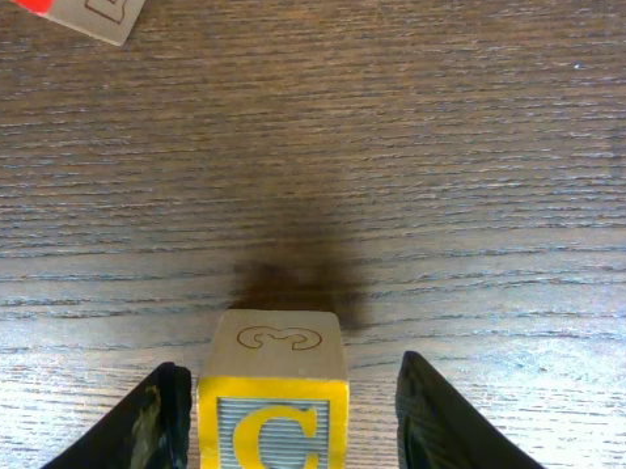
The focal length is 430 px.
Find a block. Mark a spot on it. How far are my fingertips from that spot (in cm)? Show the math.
Where the fingertips would meet: at (274, 384), depth ≈ 9.5 cm
Block: at (273, 379), depth ≈ 7.5 cm
Forward = object depth − fingertip depth = 7.5 − 9.5 = -2.0 cm
Right of the fingertips ≈ 0.0 cm
Down from the fingertips ≈ -0.8 cm
Total distance = √(forward² + right² + down²) = √((-2.0)² + 0.0² + (-0.8)²) = 2.2 cm
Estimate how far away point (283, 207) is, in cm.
10.3
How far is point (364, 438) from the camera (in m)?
0.12
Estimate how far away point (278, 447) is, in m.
0.08
